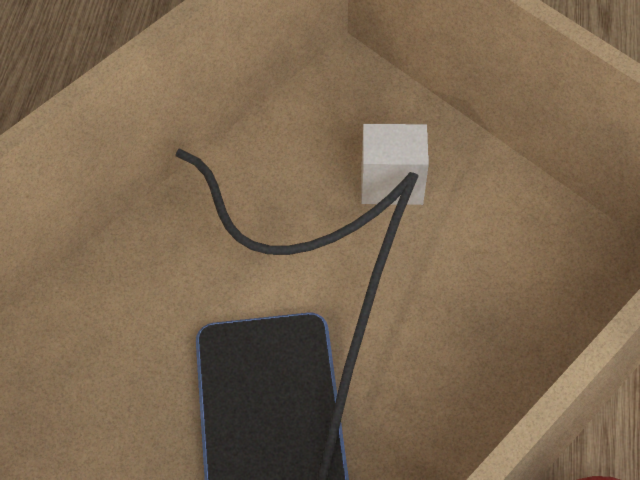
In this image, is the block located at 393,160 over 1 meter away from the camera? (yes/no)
No
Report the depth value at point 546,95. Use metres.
0.636 meters
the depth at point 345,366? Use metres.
0.588 meters
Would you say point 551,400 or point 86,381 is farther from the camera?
Point 86,381
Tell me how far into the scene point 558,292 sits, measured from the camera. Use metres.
0.641 meters
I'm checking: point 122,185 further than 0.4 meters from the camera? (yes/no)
Yes
